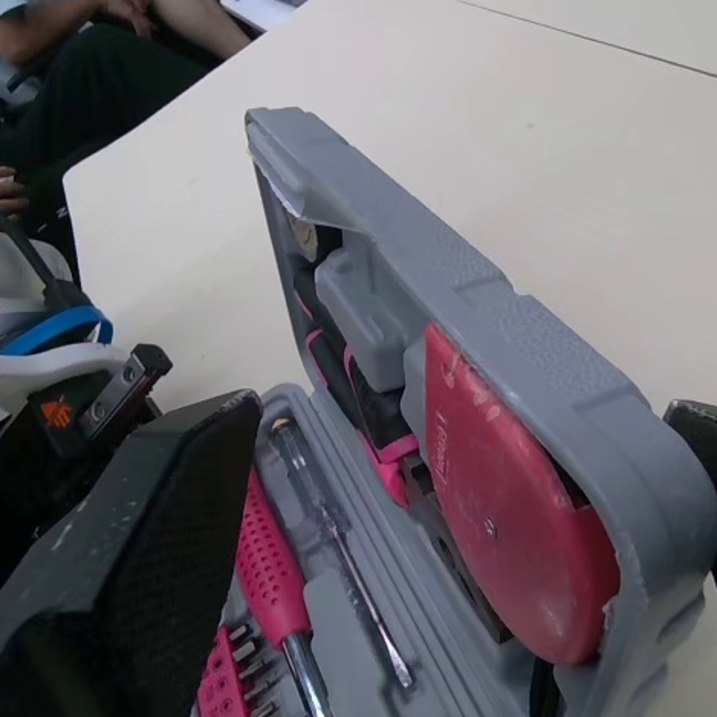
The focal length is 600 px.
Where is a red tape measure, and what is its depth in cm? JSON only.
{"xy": [520, 505], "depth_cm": 8.5}
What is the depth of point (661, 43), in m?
0.364
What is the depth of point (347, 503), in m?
0.232
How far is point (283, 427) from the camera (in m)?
0.260
